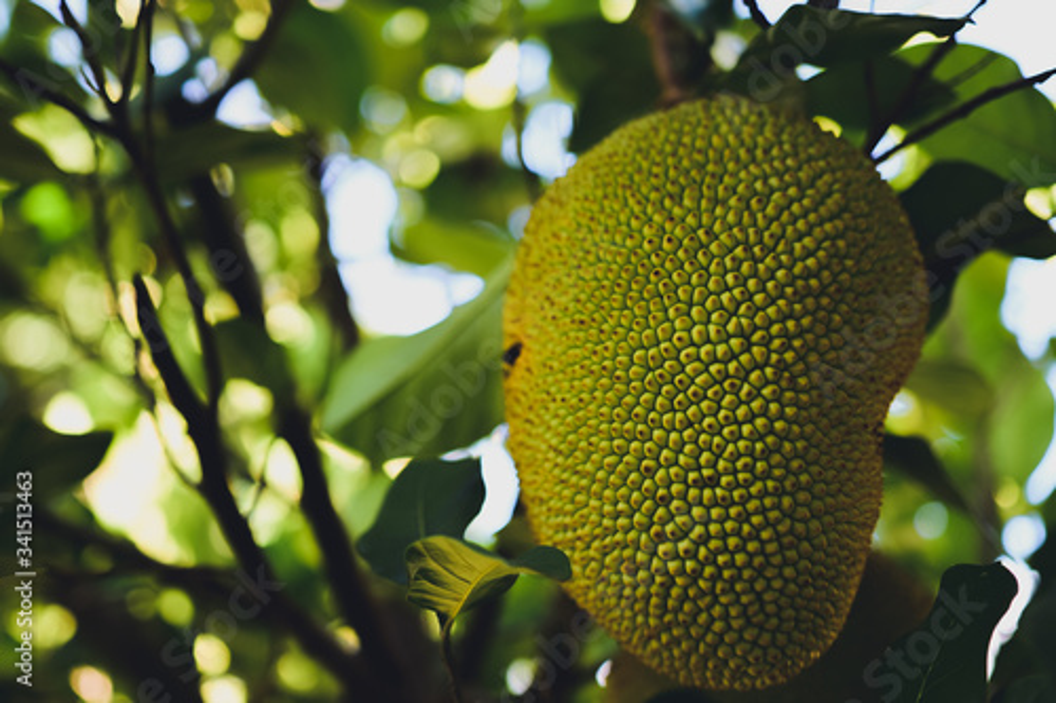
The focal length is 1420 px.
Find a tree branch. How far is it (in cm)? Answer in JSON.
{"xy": [231, 509], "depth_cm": 98.8}
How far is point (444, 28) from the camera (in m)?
1.42
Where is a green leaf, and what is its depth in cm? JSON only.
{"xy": [824, 43], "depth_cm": 87.3}
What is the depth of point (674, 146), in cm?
89.2
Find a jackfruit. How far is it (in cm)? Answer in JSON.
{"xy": [712, 383], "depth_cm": 82.7}
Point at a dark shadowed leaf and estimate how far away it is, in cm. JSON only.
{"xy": [423, 385], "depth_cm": 107.0}
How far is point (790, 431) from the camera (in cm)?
81.5
